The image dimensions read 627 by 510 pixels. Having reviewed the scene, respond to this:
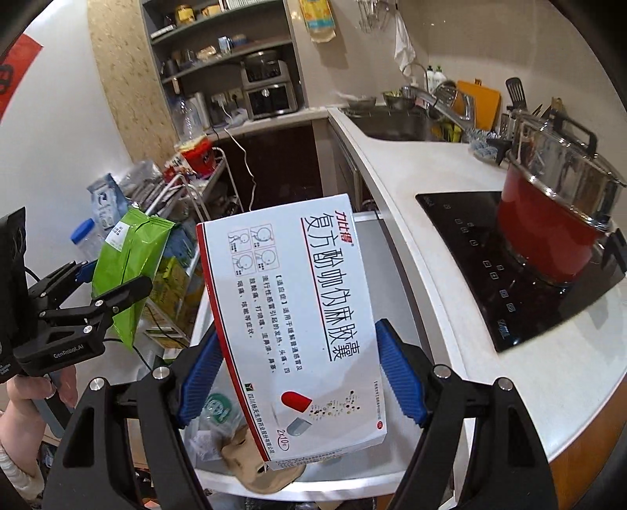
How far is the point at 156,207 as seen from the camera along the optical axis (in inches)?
27.02

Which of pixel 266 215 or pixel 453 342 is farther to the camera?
pixel 453 342

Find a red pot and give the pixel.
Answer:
(549,239)

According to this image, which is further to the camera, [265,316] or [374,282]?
[374,282]

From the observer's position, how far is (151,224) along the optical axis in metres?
0.168

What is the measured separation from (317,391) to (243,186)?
147.8cm

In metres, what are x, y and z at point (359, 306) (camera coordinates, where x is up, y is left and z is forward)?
(-0.018, -0.024, 0.100)

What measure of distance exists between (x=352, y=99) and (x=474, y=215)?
943 mm

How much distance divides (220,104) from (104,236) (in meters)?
1.165

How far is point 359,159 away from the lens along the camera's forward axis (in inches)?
20.88

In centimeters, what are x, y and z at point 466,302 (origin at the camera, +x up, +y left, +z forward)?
(-4.3, -18.8, 22.6)

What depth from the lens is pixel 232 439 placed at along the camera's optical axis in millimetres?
241

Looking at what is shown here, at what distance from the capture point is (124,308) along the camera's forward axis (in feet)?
0.448

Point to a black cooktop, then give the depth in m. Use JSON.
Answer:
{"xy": [490, 274], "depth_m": 0.237}

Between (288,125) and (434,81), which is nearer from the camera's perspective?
(434,81)

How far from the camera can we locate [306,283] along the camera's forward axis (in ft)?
0.321

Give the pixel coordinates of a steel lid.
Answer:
(568,172)

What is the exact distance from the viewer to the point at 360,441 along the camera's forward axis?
105mm

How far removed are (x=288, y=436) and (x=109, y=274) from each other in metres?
0.197

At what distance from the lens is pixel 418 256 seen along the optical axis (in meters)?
0.286
